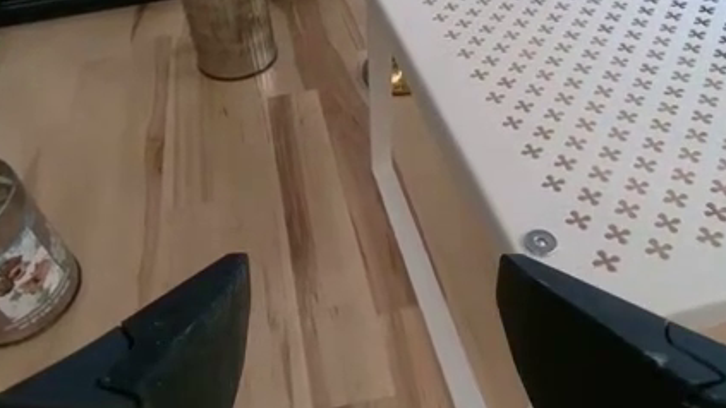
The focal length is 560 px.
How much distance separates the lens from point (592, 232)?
16.9 centimetres

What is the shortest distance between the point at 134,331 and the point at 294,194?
1.086 feet

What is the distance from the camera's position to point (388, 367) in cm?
30.9

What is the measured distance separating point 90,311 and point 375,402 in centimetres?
18.6

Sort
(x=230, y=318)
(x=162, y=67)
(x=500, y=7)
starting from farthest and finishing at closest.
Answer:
1. (x=162, y=67)
2. (x=500, y=7)
3. (x=230, y=318)

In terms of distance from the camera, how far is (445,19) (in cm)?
25.7

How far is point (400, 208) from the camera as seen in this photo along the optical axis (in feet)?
1.264

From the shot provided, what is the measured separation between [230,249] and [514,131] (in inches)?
8.93

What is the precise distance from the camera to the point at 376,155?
0.400m

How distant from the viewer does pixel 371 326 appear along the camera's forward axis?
0.327 metres

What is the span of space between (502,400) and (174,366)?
26.1 centimetres

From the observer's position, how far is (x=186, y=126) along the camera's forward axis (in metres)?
0.460

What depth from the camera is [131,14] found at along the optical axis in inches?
23.46

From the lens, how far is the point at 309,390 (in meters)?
0.303

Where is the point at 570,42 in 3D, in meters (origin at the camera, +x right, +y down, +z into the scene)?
(0.089, -0.069, 0.239)

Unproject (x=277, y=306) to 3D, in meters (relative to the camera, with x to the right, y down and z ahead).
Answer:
(-0.052, 0.062, 0.339)

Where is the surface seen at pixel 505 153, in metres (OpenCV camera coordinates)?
(0.049, -0.018, 0.194)

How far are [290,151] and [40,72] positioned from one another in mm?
295

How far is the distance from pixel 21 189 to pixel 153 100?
20.6 centimetres

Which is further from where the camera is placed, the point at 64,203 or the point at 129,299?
the point at 64,203

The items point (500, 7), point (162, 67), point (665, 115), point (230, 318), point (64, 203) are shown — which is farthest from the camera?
point (162, 67)

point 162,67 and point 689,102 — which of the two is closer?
point 689,102

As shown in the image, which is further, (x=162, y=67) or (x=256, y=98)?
(x=162, y=67)
